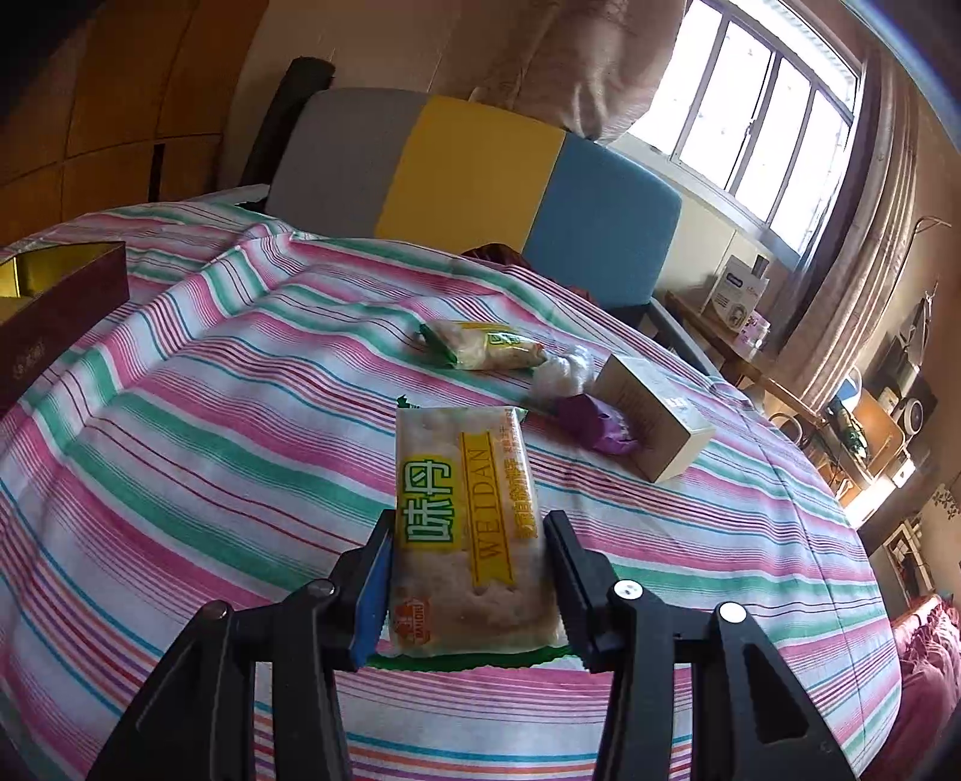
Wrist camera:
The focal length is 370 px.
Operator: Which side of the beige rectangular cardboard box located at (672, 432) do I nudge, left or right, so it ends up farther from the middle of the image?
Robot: Left.
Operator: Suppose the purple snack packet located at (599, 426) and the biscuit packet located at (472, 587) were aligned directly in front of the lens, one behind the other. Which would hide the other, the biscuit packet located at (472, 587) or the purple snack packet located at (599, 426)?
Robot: The biscuit packet.
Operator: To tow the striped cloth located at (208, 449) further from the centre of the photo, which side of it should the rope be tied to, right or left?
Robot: Left.
